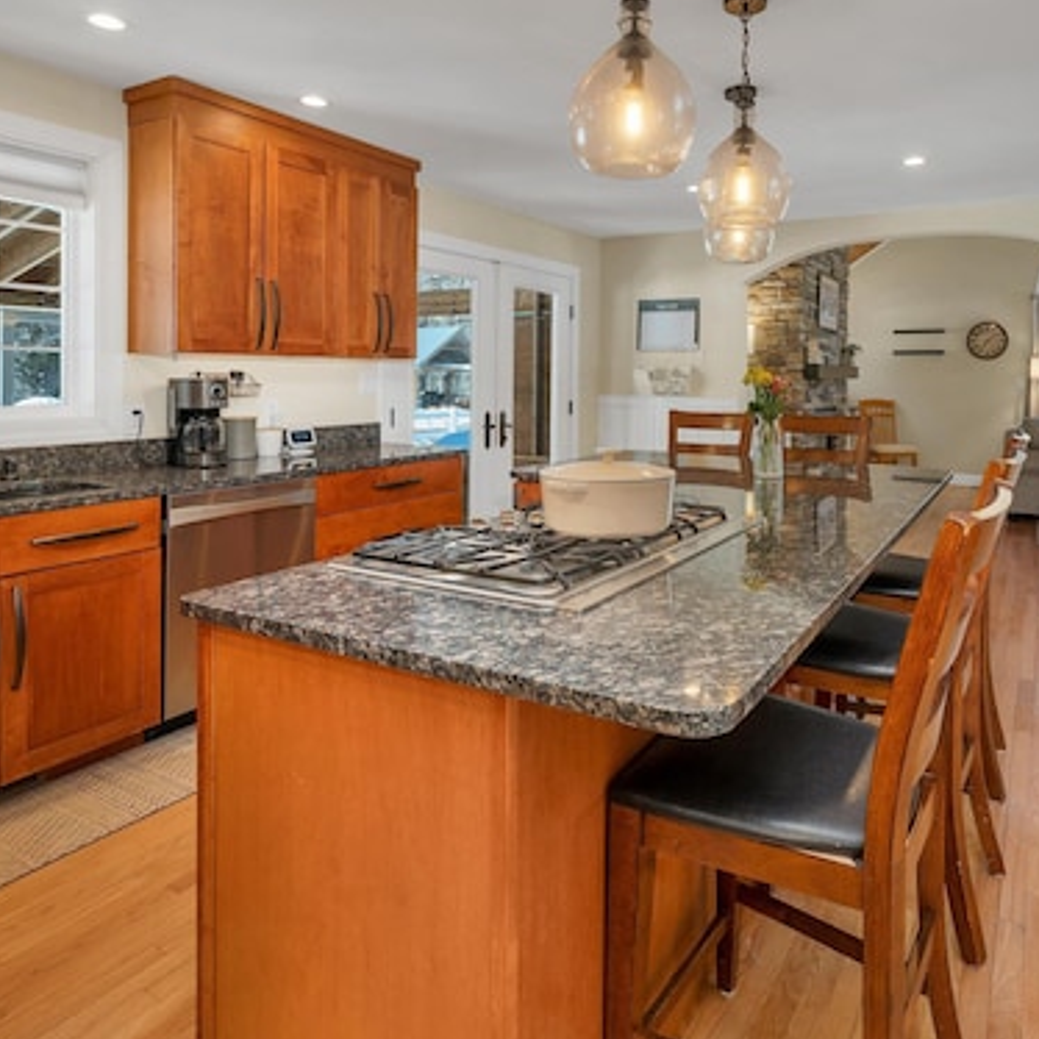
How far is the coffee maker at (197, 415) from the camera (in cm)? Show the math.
Edges: (198, 373), (198, 468)
Physical span ~ 37.4 cm
Span in pixels = 468 - 373 = 95 px
Focal length ~ 870 px
Depth = focal length * physical span / span in pixels = 870 * 37.4 / 95 = 342.5 cm
